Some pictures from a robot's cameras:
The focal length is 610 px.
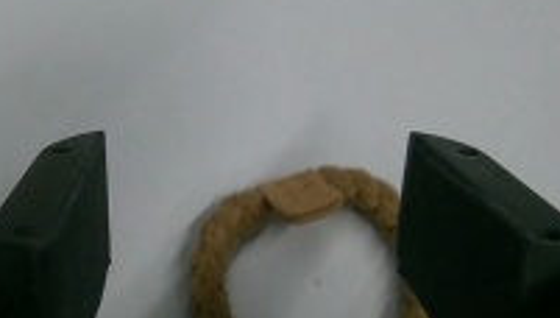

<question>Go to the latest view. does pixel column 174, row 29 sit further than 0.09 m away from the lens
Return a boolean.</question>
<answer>true</answer>
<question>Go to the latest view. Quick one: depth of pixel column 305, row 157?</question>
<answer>0.159 m</answer>
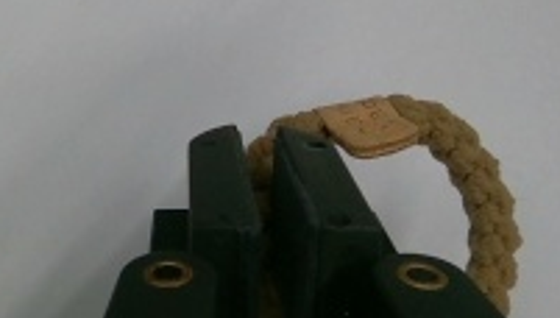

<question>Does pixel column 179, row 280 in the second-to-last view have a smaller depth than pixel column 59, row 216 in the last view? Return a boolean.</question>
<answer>true</answer>
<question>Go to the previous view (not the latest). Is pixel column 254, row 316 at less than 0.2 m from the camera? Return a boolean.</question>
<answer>true</answer>
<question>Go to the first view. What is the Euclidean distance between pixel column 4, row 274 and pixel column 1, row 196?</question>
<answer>0.076 m</answer>
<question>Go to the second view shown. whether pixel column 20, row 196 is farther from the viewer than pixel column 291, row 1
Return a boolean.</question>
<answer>false</answer>
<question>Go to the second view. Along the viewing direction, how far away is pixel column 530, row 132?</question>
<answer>0.194 m</answer>
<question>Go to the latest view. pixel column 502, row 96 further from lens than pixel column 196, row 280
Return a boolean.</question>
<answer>true</answer>
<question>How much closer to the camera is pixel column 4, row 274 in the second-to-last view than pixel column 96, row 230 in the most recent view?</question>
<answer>0.098 m</answer>
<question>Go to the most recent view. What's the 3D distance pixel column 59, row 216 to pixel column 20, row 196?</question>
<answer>0.013 m</answer>
